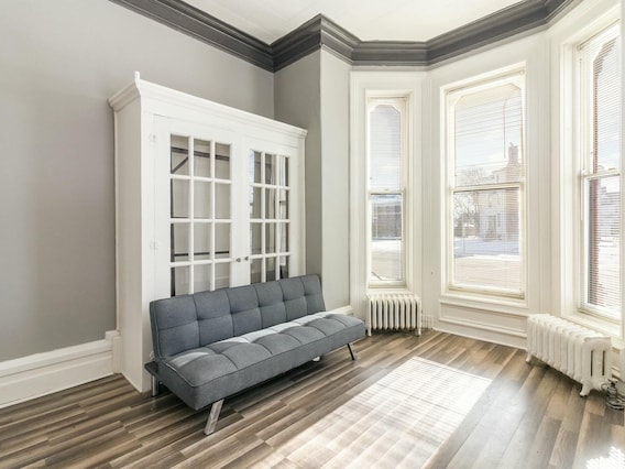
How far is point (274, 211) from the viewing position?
3396 millimetres

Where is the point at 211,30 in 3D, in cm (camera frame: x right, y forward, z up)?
(-102, 334, 207)

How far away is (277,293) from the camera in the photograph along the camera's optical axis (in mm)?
3032

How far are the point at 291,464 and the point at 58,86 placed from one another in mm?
3077

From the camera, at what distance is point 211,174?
2846 millimetres

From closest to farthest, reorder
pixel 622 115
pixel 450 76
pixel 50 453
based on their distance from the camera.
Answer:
pixel 50 453, pixel 622 115, pixel 450 76

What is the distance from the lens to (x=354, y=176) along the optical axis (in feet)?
12.4

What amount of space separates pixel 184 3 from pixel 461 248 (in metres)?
3.79

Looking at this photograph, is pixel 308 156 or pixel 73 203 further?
pixel 308 156

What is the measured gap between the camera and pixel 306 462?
174 cm

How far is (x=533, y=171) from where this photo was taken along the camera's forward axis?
313cm

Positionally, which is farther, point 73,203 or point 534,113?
point 534,113

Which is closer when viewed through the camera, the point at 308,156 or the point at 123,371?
the point at 123,371

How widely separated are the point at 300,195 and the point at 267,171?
476mm

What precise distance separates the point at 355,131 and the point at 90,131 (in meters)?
2.57

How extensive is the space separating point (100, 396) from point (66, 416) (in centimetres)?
24

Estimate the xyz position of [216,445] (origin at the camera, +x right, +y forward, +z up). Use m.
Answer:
(-0.55, 1.89, -1.21)

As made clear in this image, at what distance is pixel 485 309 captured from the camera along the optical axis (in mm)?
3474

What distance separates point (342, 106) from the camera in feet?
12.2

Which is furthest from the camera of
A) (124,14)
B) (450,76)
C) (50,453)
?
(450,76)

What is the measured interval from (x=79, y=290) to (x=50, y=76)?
5.36 feet

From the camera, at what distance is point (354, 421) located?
2.10 metres

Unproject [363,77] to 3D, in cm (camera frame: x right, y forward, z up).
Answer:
(61, 381, 185)
